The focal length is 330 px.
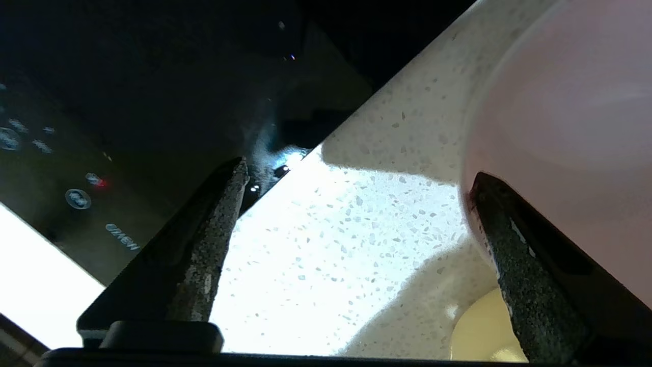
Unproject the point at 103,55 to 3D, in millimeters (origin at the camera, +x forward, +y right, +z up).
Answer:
(158, -108, 65)

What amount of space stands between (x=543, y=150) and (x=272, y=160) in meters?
0.127

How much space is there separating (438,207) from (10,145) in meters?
0.237

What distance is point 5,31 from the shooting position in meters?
0.159

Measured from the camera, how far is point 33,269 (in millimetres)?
227

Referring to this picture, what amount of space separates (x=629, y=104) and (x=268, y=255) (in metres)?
0.185

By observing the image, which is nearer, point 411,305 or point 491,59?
point 491,59

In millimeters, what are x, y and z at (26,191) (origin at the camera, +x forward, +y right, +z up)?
(194, -179, -1)

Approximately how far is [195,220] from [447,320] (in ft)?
0.552

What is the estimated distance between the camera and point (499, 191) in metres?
0.108

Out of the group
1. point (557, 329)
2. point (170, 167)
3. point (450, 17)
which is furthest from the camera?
point (170, 167)

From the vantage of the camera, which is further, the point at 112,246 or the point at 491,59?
the point at 112,246

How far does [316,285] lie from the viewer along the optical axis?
199mm

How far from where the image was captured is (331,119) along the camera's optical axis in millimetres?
158

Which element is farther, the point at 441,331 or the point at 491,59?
the point at 441,331

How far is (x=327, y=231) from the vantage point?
18.5 cm

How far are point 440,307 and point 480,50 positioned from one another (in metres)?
0.140

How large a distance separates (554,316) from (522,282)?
0.049 ft

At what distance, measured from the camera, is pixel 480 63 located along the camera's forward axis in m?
0.143

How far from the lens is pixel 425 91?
5.91 inches

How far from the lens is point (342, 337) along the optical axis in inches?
8.35

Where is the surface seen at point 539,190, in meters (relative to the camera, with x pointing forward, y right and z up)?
(0.154, 0.100, -0.001)

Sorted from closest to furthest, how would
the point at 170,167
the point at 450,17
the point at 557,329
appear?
the point at 557,329
the point at 450,17
the point at 170,167
